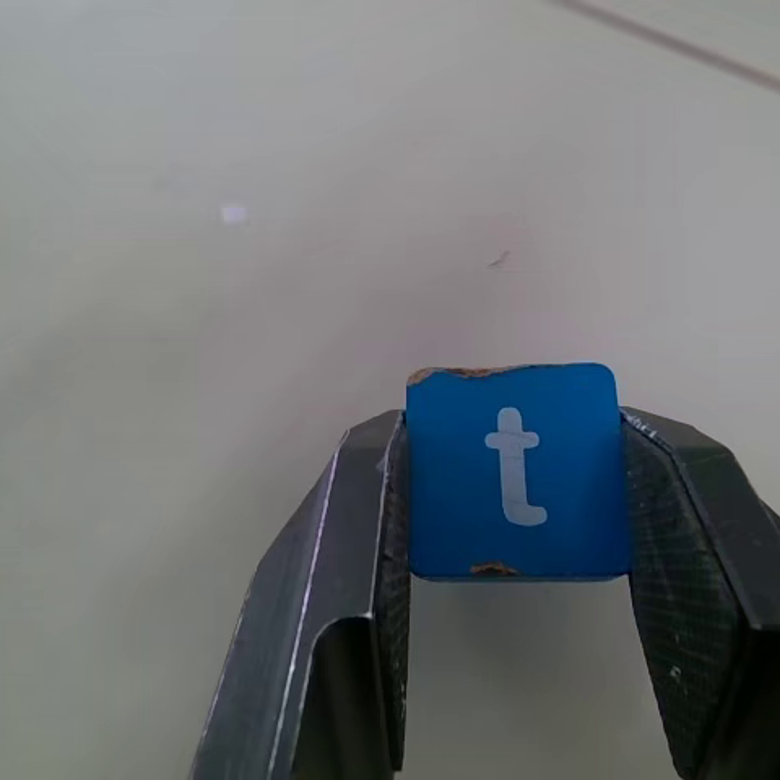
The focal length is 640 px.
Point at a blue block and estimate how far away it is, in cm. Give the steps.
Pixel: (515, 447)
Endpoints: (515, 367), (520, 575)
Span in the image = sqrt((520 - 515)**2 + (575 - 367)**2) = 208 px
Physical span ~ 3.1 cm
Depth = focal length * physical span / span in the image = 640 * 3.1 / 208 = 9.5 cm
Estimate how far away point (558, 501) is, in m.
0.090
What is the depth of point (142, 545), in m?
0.100
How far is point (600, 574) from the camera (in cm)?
8.5
